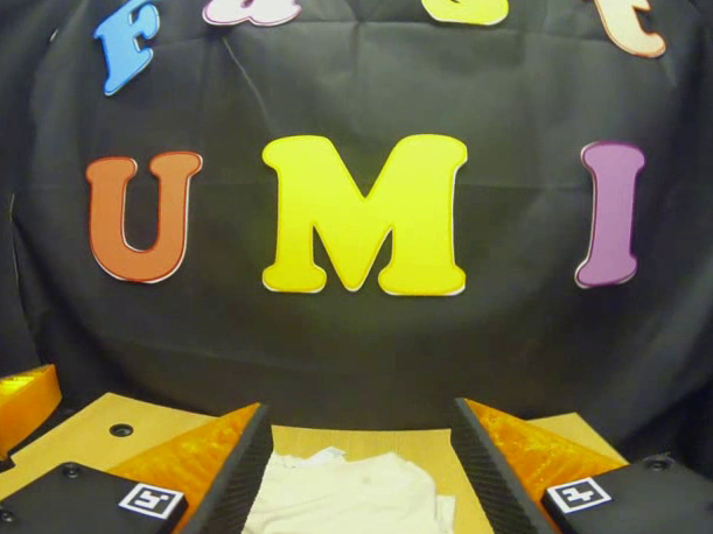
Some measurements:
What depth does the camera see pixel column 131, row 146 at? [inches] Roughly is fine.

Somewhere near 26 inches.

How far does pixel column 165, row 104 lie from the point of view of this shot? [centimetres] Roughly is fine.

64 centimetres.

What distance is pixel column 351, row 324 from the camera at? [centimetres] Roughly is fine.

68 centimetres, roughly.

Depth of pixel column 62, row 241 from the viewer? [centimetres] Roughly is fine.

About 70 centimetres.

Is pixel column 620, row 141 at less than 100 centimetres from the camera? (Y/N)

Y

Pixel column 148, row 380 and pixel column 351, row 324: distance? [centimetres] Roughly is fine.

~53 centimetres

